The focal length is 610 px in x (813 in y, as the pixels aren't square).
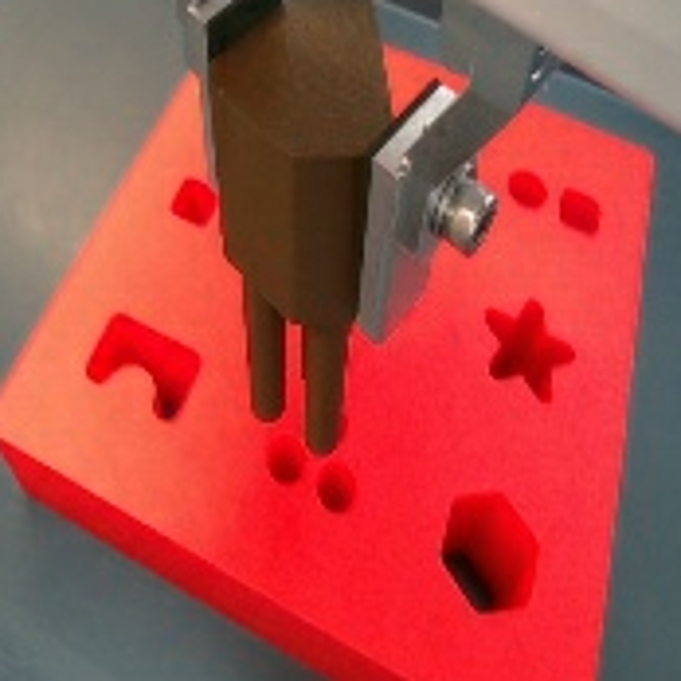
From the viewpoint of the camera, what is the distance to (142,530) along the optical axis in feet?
0.710

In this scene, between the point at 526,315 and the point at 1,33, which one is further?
the point at 1,33

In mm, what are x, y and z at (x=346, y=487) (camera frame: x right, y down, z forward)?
(2, 42, 234)

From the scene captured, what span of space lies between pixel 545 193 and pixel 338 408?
165mm

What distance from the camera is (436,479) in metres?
0.230

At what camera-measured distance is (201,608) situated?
246 millimetres

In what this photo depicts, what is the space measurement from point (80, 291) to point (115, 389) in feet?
0.133

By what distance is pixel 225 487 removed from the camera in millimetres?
219

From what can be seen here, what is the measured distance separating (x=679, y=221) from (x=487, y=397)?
0.640 feet

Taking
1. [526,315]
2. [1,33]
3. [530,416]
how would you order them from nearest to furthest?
[530,416], [526,315], [1,33]

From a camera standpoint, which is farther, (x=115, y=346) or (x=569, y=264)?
(x=569, y=264)

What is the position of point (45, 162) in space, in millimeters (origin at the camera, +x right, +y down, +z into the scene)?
(-169, -77, 336)

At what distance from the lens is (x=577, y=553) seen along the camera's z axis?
224 millimetres

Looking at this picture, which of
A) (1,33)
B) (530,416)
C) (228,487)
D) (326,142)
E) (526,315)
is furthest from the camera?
(1,33)

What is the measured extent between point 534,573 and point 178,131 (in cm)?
21.3

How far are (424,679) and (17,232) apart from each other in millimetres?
263

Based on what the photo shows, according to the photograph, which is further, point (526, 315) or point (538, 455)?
point (526, 315)

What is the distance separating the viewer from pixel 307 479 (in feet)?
0.735

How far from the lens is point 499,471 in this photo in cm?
23.4

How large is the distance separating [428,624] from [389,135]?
13.8 centimetres

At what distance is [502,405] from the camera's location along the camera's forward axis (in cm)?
24.6

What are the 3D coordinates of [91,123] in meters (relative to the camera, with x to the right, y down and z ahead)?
(-0.148, -0.097, 0.352)

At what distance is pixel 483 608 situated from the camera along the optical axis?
26.0cm
